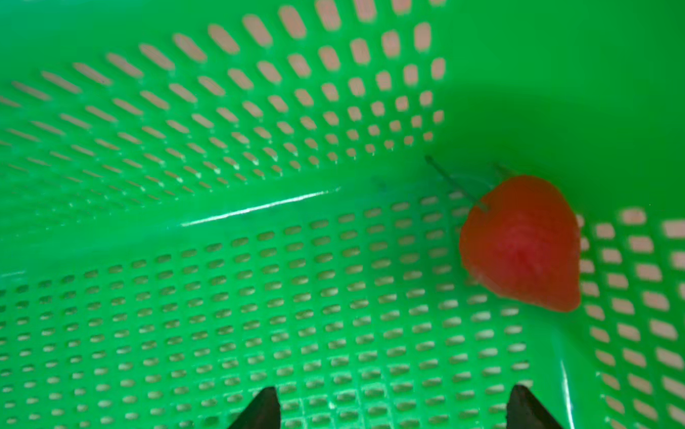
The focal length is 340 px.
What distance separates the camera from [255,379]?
0.152 m

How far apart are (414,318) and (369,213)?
44 millimetres

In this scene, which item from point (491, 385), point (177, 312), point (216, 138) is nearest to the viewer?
point (216, 138)

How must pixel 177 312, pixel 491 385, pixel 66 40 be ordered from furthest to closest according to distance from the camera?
pixel 177 312
pixel 491 385
pixel 66 40

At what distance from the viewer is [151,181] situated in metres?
0.128

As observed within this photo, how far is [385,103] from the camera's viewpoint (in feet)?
0.314

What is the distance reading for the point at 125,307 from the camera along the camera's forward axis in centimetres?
16.6

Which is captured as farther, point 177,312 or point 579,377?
point 177,312

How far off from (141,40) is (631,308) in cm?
14.2

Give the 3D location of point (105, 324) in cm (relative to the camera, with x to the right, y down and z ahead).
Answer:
(-10.4, 4.6, 16.8)

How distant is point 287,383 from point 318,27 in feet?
0.423

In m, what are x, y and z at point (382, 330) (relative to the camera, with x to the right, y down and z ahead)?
(0.017, 0.044, 0.140)

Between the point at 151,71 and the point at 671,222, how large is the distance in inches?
5.01

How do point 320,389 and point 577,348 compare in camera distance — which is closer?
point 577,348

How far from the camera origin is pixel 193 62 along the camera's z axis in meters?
0.079

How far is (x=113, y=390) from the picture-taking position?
0.545 feet

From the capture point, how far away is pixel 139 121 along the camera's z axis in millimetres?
97

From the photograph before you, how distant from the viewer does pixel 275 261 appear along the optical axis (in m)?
0.151

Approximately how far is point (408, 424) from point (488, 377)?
37mm

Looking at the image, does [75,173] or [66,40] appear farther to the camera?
[75,173]

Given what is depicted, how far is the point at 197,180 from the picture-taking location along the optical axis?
0.429ft

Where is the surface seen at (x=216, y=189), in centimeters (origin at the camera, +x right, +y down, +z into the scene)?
(-4.7, -0.9, 13.9)
